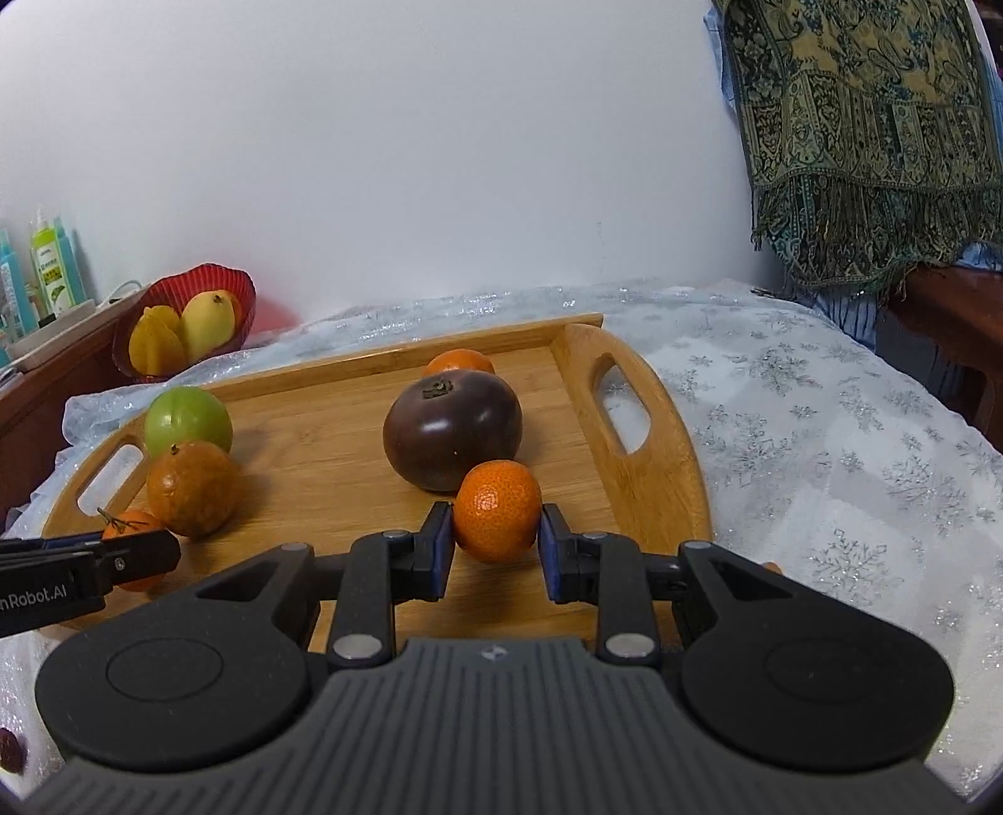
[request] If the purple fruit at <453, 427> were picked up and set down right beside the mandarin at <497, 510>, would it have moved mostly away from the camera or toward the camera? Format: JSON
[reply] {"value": "toward the camera"}
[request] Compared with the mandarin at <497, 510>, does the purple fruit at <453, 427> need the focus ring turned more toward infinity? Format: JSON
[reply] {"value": "yes"}
